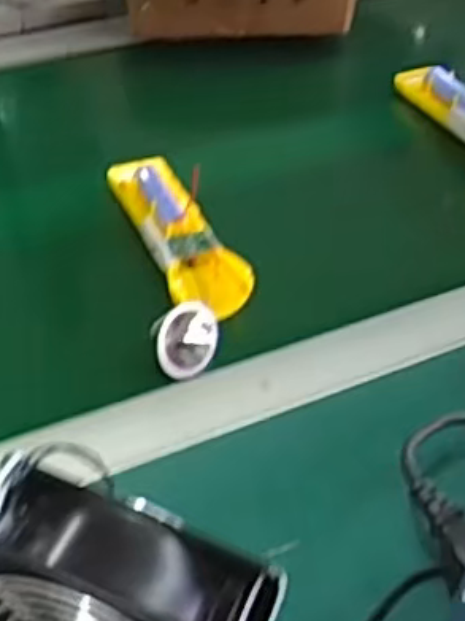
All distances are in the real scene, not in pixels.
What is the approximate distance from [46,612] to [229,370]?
232 mm

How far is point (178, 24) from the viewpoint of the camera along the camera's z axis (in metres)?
0.82

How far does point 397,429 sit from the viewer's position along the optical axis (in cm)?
54.1

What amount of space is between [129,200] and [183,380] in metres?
0.17

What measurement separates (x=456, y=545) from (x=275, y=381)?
163mm

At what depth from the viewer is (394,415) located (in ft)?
1.80

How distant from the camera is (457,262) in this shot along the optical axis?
0.75 meters

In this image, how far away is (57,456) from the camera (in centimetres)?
37.2

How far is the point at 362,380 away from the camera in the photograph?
1.847 feet

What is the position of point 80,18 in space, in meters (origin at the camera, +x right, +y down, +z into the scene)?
(-0.147, -0.281, 0.857)

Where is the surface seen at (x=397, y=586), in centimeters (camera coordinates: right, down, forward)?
(8.1, 13.6, 46.7)

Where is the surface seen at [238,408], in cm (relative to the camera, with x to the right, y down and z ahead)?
(0.3, 5.7, 54.2)

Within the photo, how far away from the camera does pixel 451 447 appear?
51.1cm

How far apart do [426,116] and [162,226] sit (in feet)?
0.93

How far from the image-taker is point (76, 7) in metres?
0.85

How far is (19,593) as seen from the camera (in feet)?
1.15
